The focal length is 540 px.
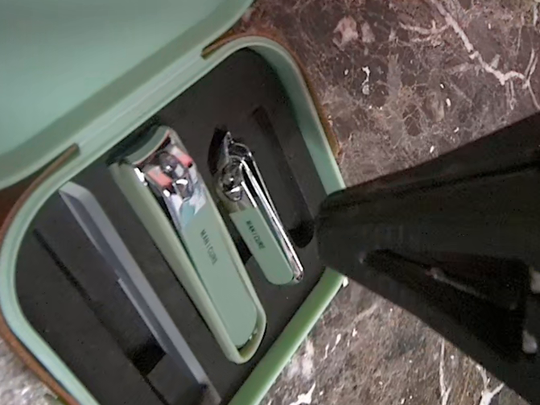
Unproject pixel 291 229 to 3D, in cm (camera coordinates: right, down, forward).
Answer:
(1.0, 0.9, 21.2)

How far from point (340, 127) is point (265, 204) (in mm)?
63

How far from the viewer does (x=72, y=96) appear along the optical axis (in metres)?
0.144

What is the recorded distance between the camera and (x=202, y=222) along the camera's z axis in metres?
0.173

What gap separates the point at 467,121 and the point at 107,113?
0.238 metres

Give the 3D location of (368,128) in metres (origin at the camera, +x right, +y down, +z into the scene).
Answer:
(0.047, -0.033, 0.252)

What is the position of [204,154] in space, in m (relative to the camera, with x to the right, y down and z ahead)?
(-0.019, -0.015, 0.179)

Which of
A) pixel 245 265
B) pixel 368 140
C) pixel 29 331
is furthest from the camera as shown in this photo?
pixel 368 140

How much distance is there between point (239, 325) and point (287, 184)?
48 mm

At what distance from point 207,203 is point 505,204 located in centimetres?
8.8

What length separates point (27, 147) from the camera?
14.1cm

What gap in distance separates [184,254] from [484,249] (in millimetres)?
88

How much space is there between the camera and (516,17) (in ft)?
1.132

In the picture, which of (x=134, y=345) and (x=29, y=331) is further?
(x=134, y=345)

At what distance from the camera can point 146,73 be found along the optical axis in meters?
0.152

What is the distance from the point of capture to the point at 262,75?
7.34 inches

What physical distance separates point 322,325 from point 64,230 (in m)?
0.132

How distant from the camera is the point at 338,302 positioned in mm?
259

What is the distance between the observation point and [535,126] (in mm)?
136

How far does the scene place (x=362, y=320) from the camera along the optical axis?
0.274m

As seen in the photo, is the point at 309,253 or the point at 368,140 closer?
the point at 309,253

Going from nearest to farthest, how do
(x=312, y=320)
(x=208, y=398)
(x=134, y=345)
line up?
1. (x=208, y=398)
2. (x=134, y=345)
3. (x=312, y=320)

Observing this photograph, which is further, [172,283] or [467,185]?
[172,283]
